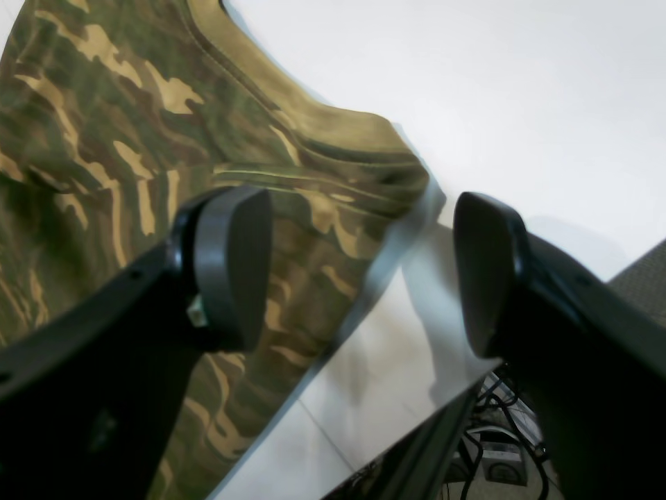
### How much farther from the camera is pixel 439,95 than pixel 626,322 (inches)?
Around 4.1in

### 5.8in: is pixel 327,462 farther than that from the camera? Yes or no?
Yes

### Quick one: depth of pixel 107,96 (inches)?
Around 10.5in

### Going by depth from the camera, is pixel 363,253 the nearer one relative to pixel 28,311? Yes or no?
Yes

### What distance separates pixel 544,230 from the camera (inches)?
Around 5.8in

